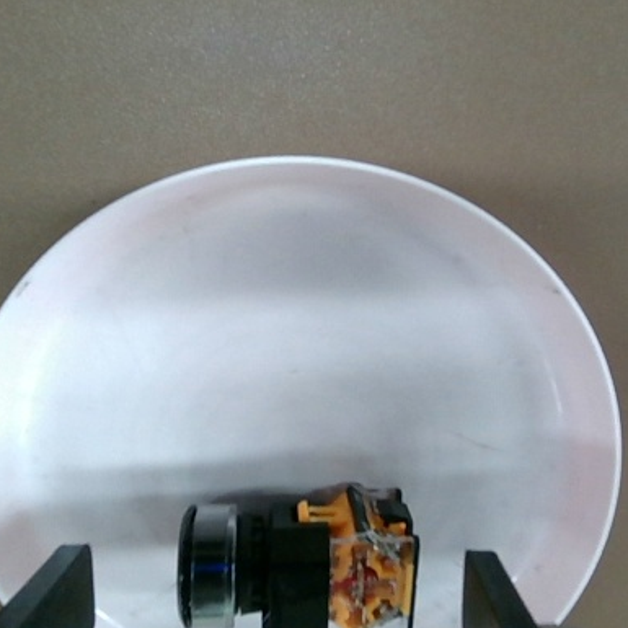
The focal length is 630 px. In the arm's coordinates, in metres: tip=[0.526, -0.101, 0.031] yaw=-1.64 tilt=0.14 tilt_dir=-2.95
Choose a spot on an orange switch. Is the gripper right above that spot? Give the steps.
Orange switch: pixel (297, 571)
Going straight down, the gripper lands at: (284, 543)
Gap right in the picture ≈ 0.004 m
Gap up in the picture ≈ -0.007 m
Picture right, in the arm's axes = (cos(yaw), sin(yaw)) = (cos(-1.64), sin(-1.64)) = (-0.069, -0.998)
Picture up, in the arm's axes = (-sin(yaw), cos(yaw)) = (0.998, -0.069)
Move = gap right × picture right + gap up × picture up = 0.004 × (-0.069, -0.998) + (-0.007) × (0.998, -0.069) = (-0.007, -0.004) m
Goal = tip + move = (0.526, -0.101) + (-0.007, -0.004) = (0.519, -0.105) m
Length of the move = √((-0.007)² + (-0.004)²) = 0.008 m
Lined up (within 0.02 m)? 0.008 < 0.02, so yes
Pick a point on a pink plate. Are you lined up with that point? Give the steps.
Pink plate: pixel (291, 315)
Going straight down, the gripper lands at: (284, 543)
Gap right in the picture ≈ 0.004 m
Gap up in the picture ≈ 0.059 m
Picture right, in the arm's axes = (cos(yaw), sin(yaw)) = (cos(-1.64), sin(-1.64)) = (-0.069, -0.998)
Picture up, in the arm's axes = (-sin(yaw), cos(yaw)) = (0.998, -0.069)
Move = gap right × picture right + gap up × picture up = 0.004 × (-0.069, -0.998) + 0.059 × (0.998, -0.069) = (0.059, -0.008) m
Goal = tip + move = (0.526, -0.101) + (0.059, -0.008) = (0.585, -0.109) m
Length of the move = √(0.059² + (-0.008)²) = 0.060 m
Lined up (within 0.02 m)? 0.060 ≥ 0.02, so no
